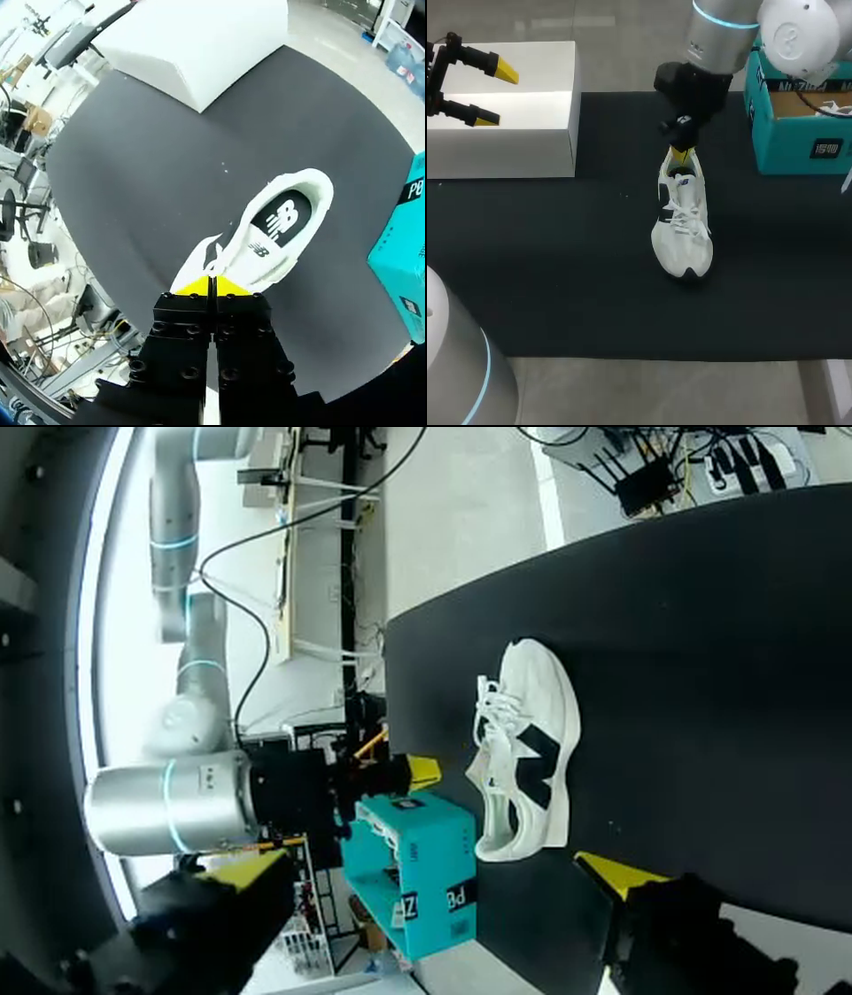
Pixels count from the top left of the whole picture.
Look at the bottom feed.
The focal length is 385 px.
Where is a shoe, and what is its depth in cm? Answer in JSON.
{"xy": [531, 752], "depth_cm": 45.2}
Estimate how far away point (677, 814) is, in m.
0.34
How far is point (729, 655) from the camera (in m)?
0.28
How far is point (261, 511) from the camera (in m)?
3.00
